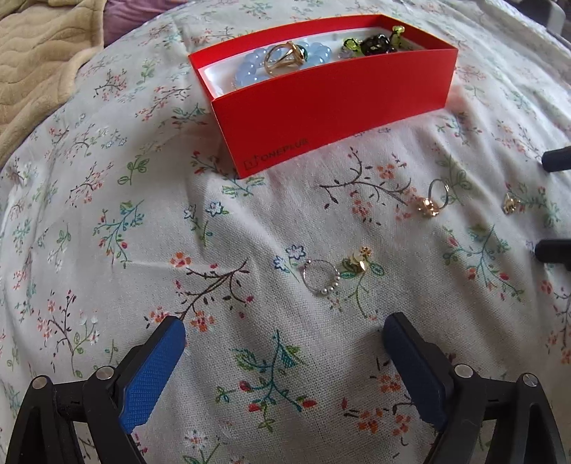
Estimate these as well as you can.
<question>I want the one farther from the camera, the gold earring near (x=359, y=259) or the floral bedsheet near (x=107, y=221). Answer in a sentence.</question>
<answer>I'd go with the floral bedsheet.</answer>
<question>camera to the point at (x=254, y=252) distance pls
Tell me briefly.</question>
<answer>0.128 m or so.</answer>
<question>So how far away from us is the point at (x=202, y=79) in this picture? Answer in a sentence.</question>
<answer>It's about 0.123 m away.</answer>
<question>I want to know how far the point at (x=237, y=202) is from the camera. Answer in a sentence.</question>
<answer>Its depth is about 0.143 m.</answer>
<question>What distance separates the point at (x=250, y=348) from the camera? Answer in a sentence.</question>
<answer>The point at (x=250, y=348) sits about 0.106 m away.</answer>
